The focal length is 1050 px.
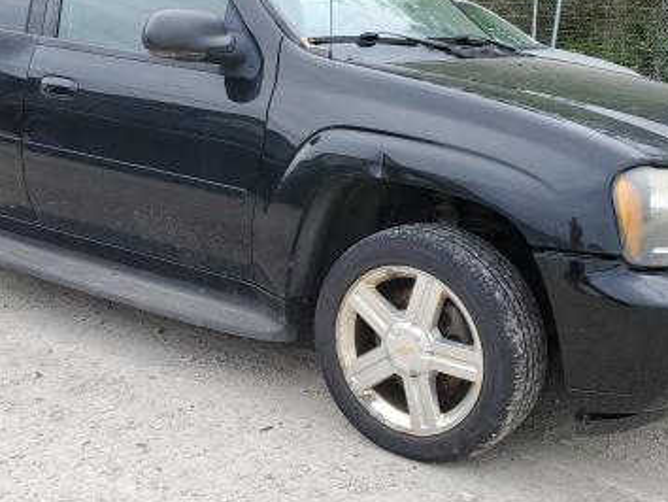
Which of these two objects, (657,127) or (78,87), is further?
(78,87)

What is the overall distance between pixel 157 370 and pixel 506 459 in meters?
1.42

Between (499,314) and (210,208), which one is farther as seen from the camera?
(210,208)

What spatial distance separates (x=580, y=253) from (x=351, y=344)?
85 centimetres

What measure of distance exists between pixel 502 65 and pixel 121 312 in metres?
2.06

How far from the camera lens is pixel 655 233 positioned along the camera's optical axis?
9.88ft

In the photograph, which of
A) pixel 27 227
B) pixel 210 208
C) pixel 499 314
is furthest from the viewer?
pixel 27 227

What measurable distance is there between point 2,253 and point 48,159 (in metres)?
0.52

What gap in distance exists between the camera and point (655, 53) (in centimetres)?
1496

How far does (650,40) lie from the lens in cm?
1507

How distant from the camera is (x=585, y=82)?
12.5 ft

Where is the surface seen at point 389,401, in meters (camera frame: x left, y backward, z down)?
(-0.18, -3.53, 0.49)

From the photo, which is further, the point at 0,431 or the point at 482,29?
the point at 482,29

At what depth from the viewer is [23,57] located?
4323 millimetres

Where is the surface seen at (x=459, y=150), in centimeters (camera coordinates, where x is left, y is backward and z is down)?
(-38, -321, -31)

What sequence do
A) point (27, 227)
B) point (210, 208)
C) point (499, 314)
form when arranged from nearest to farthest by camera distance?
point (499, 314) → point (210, 208) → point (27, 227)

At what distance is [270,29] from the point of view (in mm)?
3678

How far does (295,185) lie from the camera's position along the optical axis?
138 inches

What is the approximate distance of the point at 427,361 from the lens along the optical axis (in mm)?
3308

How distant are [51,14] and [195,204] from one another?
3.83 feet

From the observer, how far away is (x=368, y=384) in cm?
348

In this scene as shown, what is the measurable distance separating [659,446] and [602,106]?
1.20 m

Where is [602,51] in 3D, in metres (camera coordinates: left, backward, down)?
(-3.98, -15.47, -2.94)
